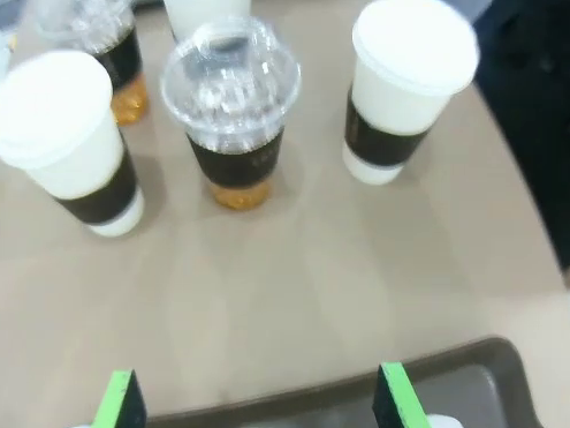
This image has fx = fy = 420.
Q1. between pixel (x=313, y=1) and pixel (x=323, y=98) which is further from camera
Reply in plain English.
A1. Of pixel (x=313, y=1) and pixel (x=323, y=98), the one with the larger depth is pixel (x=313, y=1).

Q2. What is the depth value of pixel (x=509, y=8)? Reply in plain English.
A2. Pixel (x=509, y=8) appears at a camera distance of 42.5 cm.

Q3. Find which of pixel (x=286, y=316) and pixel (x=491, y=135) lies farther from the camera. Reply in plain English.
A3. Between pixel (x=286, y=316) and pixel (x=491, y=135), the more distant from the lens is pixel (x=491, y=135).

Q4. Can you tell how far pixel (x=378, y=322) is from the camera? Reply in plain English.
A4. The camera is separated from pixel (x=378, y=322) by 34.3 cm.

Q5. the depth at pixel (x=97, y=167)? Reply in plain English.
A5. The distance between the lens and pixel (x=97, y=167) is 26.9 cm.

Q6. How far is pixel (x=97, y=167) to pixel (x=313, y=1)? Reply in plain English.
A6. distance from pixel (x=97, y=167) to pixel (x=313, y=1) is roughly 39.0 cm

